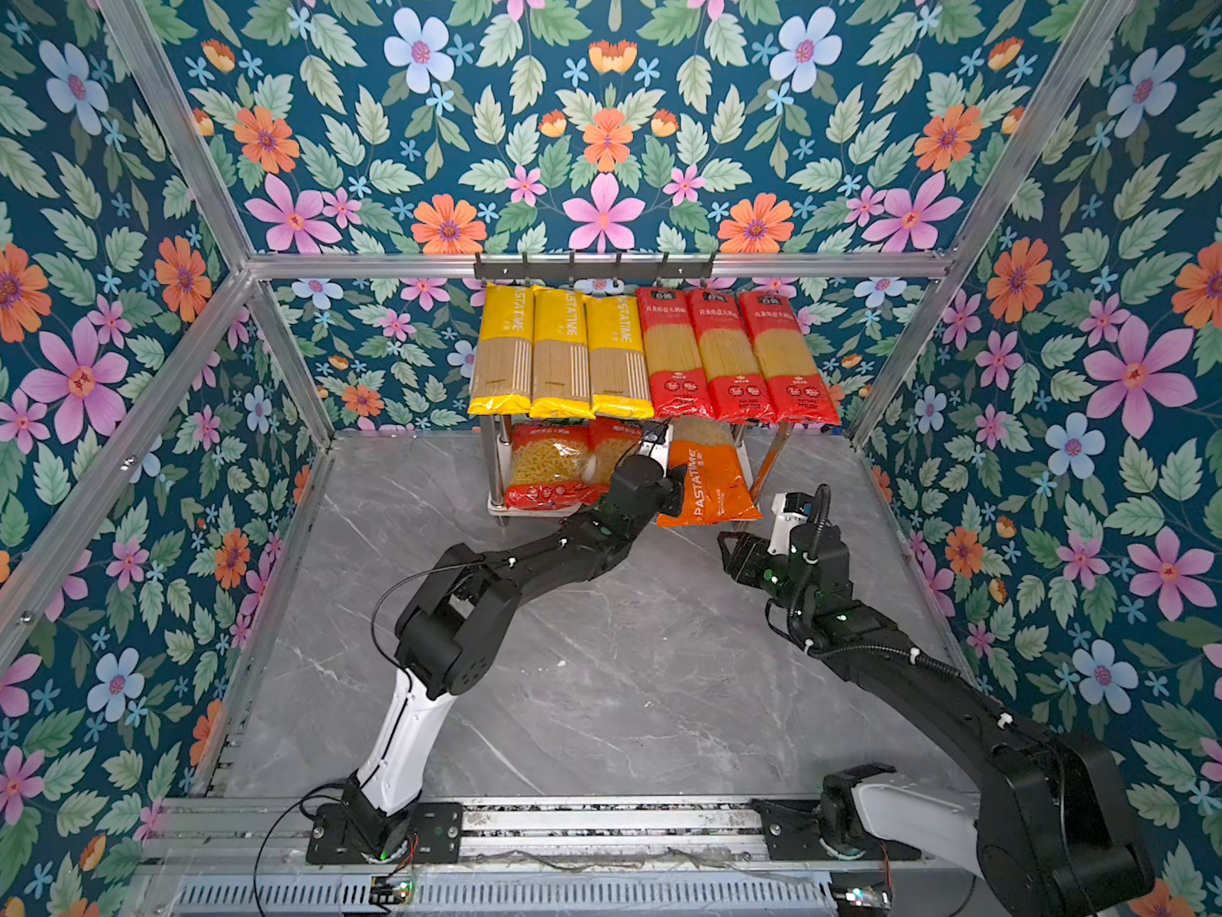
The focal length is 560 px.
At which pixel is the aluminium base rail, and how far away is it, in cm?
(726, 837), 76.5 cm
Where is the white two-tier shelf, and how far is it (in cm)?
(496, 506), 103.0 cm
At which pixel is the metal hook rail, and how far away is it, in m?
(618, 271), 0.933 m
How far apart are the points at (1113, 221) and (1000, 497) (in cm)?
39.4
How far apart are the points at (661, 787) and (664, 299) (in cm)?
74.0
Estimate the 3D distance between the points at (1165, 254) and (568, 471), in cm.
81.9
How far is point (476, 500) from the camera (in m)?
1.115
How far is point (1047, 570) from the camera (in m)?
0.801
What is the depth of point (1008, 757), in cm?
43.3
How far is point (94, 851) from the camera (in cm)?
67.8
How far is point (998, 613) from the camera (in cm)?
89.0
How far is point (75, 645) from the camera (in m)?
0.659
